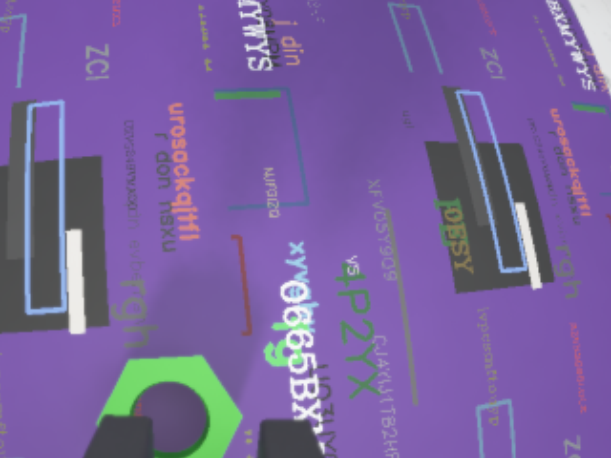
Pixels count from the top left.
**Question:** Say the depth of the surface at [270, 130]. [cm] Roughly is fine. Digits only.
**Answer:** 17

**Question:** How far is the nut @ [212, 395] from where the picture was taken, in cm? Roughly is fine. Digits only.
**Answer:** 13

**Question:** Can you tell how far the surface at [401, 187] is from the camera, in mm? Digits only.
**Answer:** 175

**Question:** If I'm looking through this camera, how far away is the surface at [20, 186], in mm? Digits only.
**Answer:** 145

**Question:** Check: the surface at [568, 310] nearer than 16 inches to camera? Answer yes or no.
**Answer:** Yes

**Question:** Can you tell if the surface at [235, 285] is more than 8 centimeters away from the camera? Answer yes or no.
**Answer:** Yes

